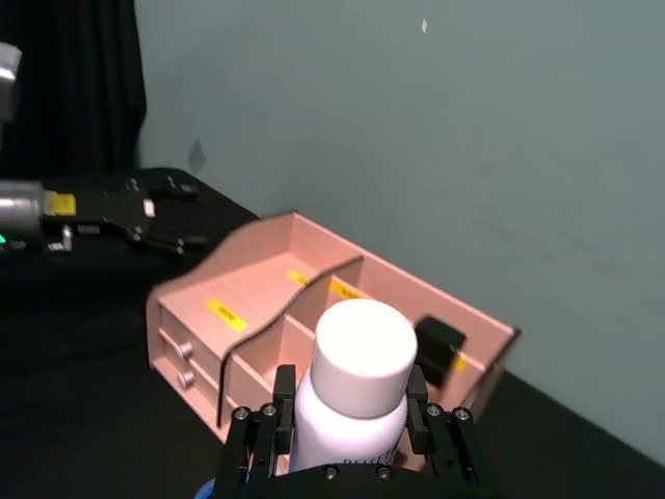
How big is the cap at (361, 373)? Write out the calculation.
Physical span ≈ 4.0 cm
Opposite edges: (356, 416), (371, 299)
Span in pixels = sqrt((371 - 356)^2 + (416 - 299)^2) = 118 px
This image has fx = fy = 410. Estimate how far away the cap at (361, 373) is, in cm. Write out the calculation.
Distance from the camera = focal length * physical span / span in pixels = 410 * 4.0 / 118 = 13.9 cm
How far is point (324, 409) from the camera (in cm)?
13.7
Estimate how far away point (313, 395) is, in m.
0.140
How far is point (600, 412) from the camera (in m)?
0.467
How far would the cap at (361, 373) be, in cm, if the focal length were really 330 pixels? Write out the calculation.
Distance from the camera = focal length * physical span / span in pixels = 330 * 4.0 / 118 = 11.2 cm
